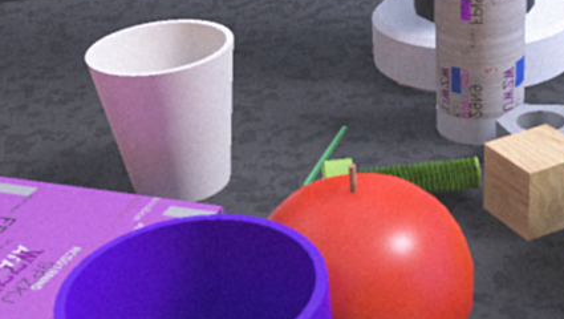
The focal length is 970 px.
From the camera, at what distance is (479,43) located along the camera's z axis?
19.30 inches

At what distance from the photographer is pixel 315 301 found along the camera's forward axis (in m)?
0.258

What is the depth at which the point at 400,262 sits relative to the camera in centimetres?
31.4

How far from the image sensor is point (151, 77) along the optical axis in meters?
0.448

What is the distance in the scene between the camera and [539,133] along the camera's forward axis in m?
0.447

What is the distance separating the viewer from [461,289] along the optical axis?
12.87 inches

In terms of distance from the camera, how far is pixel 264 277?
30.5cm

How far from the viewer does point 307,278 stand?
0.940 ft
